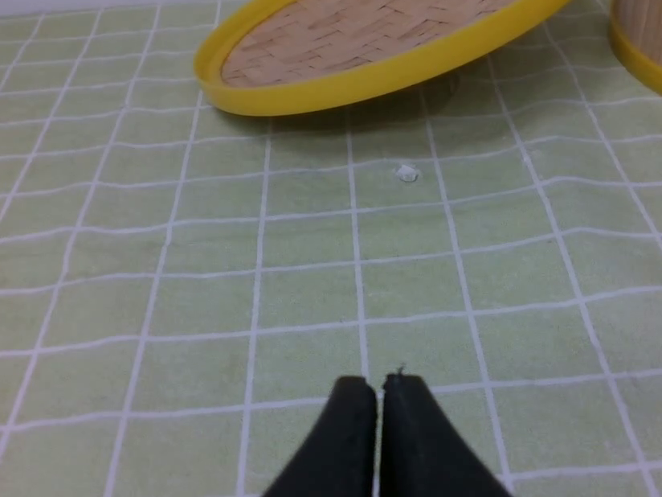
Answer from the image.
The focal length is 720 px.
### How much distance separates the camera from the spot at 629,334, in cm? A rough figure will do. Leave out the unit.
30

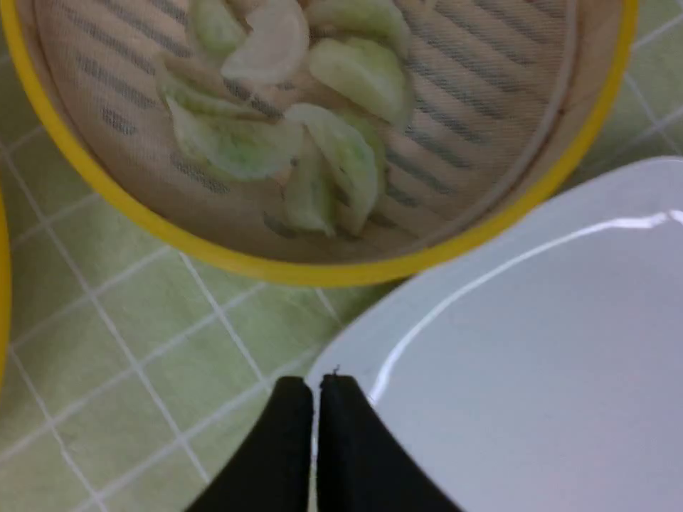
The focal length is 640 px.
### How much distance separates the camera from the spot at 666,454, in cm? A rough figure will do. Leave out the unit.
32

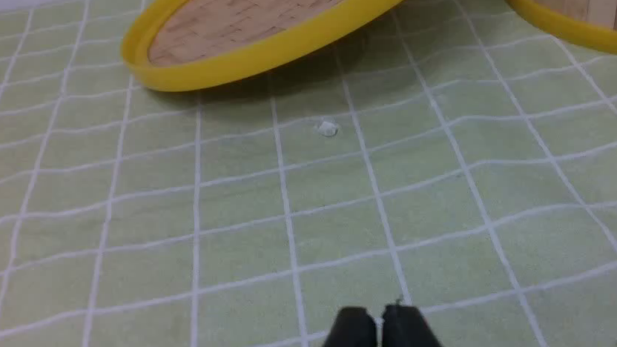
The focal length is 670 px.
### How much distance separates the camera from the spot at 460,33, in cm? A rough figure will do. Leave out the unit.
45

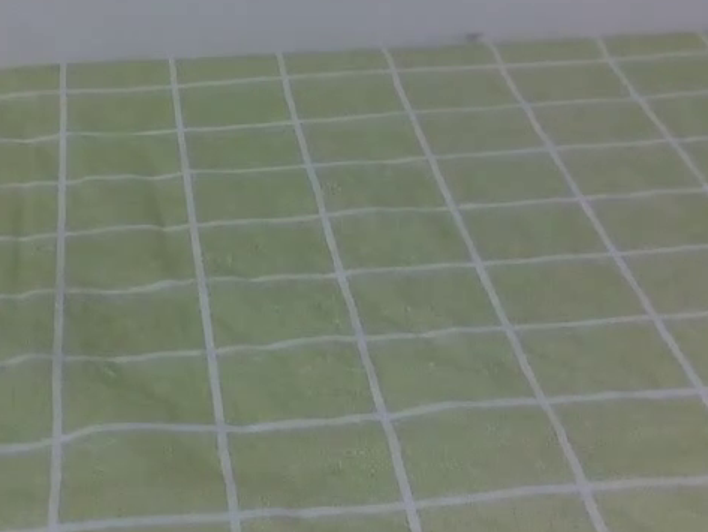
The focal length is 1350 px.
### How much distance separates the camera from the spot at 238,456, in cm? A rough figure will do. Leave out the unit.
38

